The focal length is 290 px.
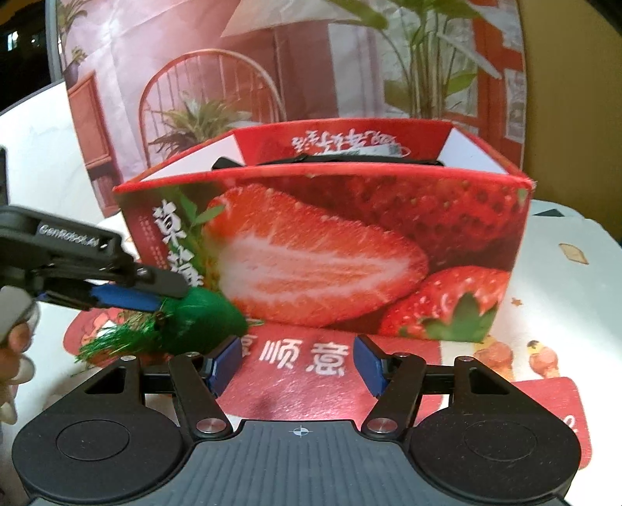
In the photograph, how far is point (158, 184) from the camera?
19.0cm

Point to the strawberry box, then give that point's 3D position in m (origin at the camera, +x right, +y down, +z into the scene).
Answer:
[323,249], at (0.016, -0.014, 0.180)

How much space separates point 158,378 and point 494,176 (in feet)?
0.564

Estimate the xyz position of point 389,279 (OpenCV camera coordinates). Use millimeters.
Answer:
(57, 4, 178)

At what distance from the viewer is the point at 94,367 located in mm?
214

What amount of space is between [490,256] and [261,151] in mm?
327

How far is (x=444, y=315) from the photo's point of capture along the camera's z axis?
181 millimetres

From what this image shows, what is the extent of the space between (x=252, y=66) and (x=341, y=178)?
0.508 m

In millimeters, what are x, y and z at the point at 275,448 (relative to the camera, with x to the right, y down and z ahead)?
(-4, 35, 51)

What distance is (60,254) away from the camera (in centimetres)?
12.0

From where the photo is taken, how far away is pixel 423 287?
0.568 feet

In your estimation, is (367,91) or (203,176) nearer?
(203,176)

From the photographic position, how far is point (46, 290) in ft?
0.492

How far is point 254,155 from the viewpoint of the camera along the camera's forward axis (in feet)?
1.270

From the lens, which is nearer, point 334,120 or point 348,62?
point 334,120

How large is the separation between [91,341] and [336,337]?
0.240 metres

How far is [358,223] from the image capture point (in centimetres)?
16.2

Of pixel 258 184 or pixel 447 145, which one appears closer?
pixel 258 184
